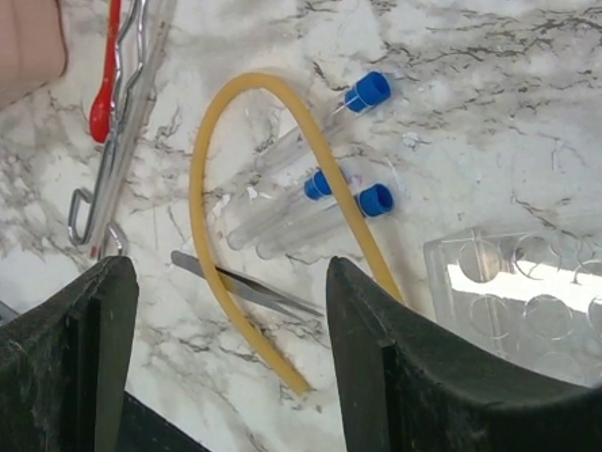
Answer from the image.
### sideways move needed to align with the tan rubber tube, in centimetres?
Roughly 0.7 cm right for the tan rubber tube.

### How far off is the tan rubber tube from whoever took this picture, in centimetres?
I'd say 30.0 cm.

